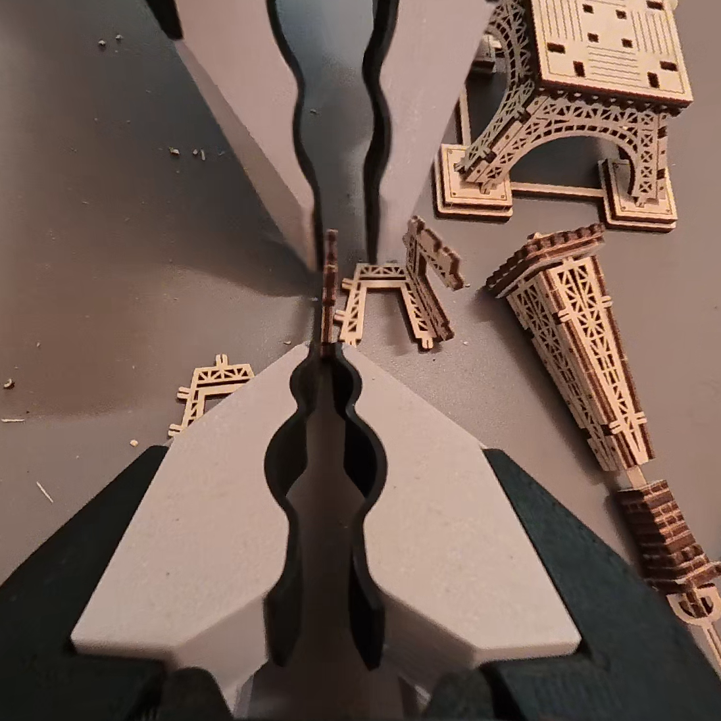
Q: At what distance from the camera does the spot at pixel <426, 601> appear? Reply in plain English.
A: From where the picture was taken, the spot at pixel <426, 601> is about 6.7cm away.
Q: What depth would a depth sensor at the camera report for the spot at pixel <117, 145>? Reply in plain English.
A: From the viewpoint of this photo, the spot at pixel <117, 145> is 16.6cm away.
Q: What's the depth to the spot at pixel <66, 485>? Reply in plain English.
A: The depth of the spot at pixel <66, 485> is 13.0cm.
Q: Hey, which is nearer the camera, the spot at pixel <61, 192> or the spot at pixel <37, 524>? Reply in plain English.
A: Of the spot at pixel <61, 192> and the spot at pixel <37, 524>, the one in front from the camera's view is the spot at pixel <37, 524>.
